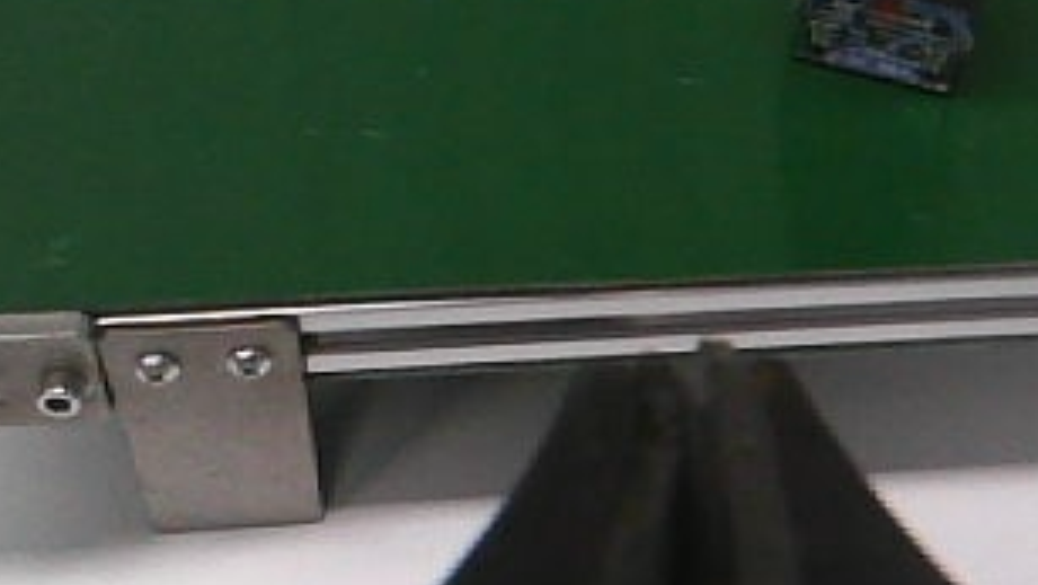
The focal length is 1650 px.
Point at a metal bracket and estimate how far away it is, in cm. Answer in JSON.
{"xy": [207, 393], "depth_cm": 29.7}
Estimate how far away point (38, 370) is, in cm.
28.4
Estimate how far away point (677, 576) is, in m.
0.105
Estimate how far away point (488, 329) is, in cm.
29.9
